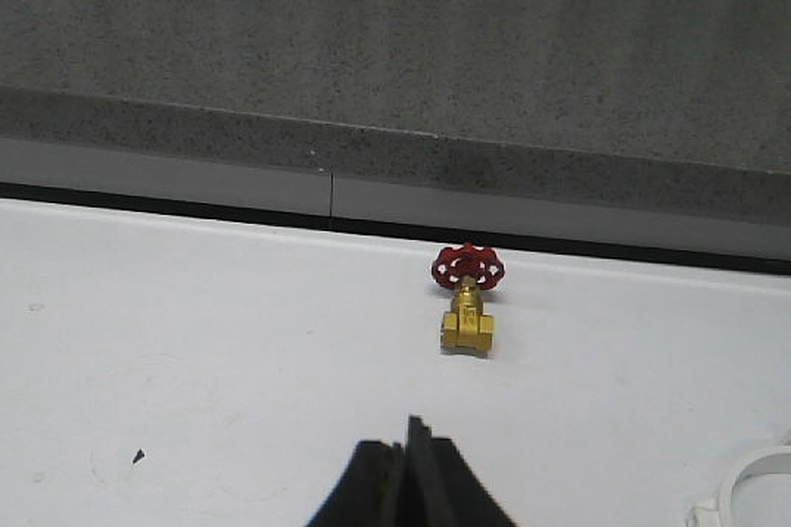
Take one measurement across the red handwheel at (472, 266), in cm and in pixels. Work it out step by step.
Physical size ≈ 5.0 cm
Edge pixels: (433, 266), (503, 266)
Size in pixels = 503 - 433 = 70 px
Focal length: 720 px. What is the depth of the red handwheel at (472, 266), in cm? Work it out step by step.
Distance from the camera = focal length × physical size / size in pixels = 720 × 5.0 / 70 = 51.4 cm
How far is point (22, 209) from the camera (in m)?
0.562
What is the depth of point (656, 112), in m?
0.552
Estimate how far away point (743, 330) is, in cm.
52.9
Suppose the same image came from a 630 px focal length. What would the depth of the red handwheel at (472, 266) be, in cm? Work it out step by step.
Distance from the camera = focal length × physical size / size in pixels = 630 × 5.0 / 70 = 45.0 cm
